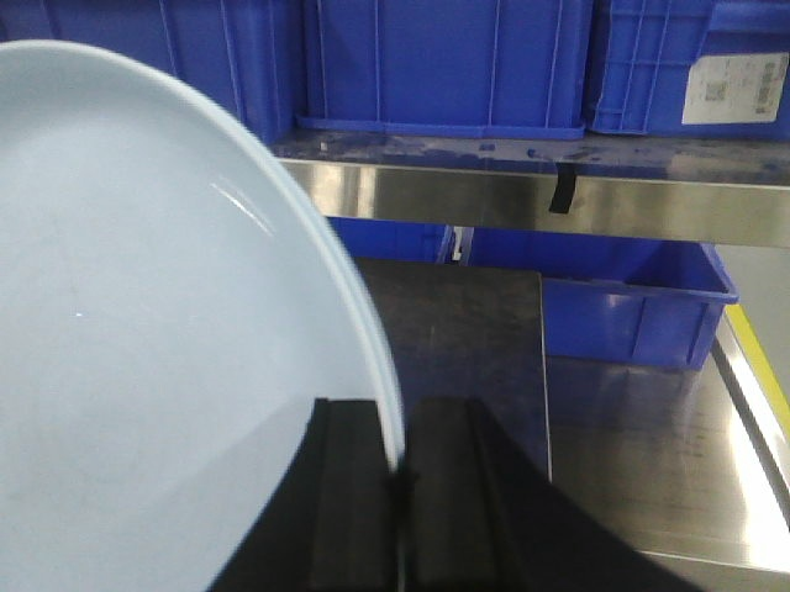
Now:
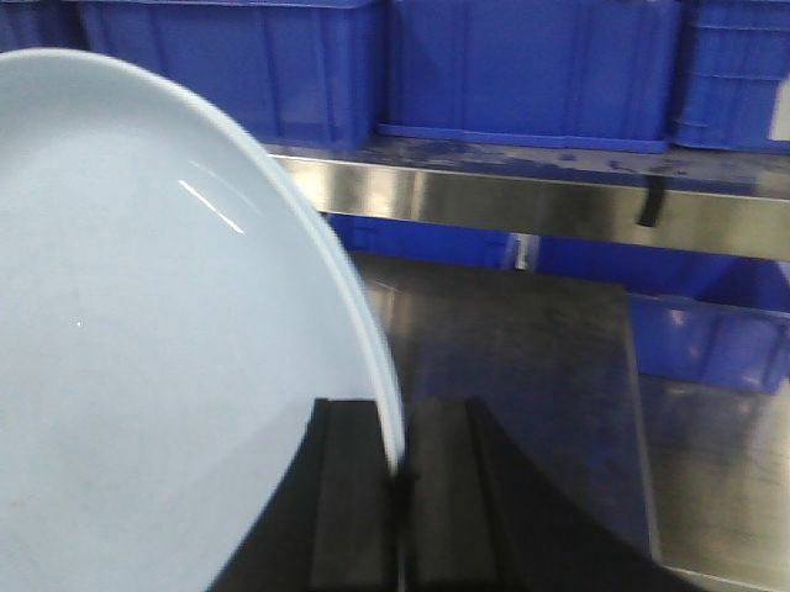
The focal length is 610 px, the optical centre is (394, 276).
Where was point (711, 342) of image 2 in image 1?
[639, 323]
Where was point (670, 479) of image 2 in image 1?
[604, 458]
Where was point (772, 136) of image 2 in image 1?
[684, 120]
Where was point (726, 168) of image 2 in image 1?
[638, 153]
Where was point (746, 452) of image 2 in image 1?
[674, 427]
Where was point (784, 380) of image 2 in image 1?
[708, 356]
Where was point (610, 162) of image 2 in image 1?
[528, 150]
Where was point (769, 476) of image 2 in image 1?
[697, 450]
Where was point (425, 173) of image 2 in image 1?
[344, 166]
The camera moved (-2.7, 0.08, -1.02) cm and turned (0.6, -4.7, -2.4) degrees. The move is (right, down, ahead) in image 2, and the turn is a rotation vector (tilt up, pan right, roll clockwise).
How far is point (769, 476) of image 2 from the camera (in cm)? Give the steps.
Match in image 1: (697, 450)
Lens distortion: small
Corrected for the turn = (697, 450) rotated by (-0.6, 4.7, 2.4) degrees = (755, 479)
Disparity in x = 755 - 769 = -14 px
Pixels from centre = 755 - 394 = 361 px
Depth = (focal length * move right - pixels from centre * move ahead) / disparity = (610 * (-2.7) - 361 * (-1.02)) / (-14) = (-1647 - (-368.22)) / (-14) = -1278.78 / (-14) = 91.3 cm
